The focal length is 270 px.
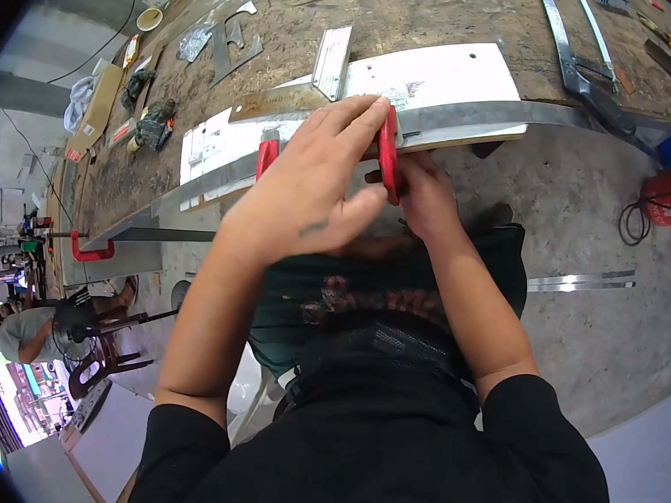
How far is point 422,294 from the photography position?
0.428 meters

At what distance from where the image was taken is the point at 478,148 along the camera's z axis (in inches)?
35.82

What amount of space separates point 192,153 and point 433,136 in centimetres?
31.4

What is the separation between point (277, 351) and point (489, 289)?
0.379 metres

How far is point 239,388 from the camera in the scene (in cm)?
82.6

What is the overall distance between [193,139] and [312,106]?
7.70 inches

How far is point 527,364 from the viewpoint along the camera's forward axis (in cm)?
25.7

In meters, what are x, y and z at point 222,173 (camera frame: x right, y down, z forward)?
(-0.139, -0.094, 0.301)

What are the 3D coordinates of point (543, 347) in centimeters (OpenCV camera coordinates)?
(85.8, 40.5, 84.0)

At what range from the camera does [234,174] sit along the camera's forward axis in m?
0.296

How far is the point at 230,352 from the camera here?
247 mm

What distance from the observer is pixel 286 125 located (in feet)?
0.924

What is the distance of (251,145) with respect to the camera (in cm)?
29.6

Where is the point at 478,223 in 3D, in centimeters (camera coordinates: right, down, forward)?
(52.3, -10.8, 90.1)

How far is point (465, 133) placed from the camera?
0.218m
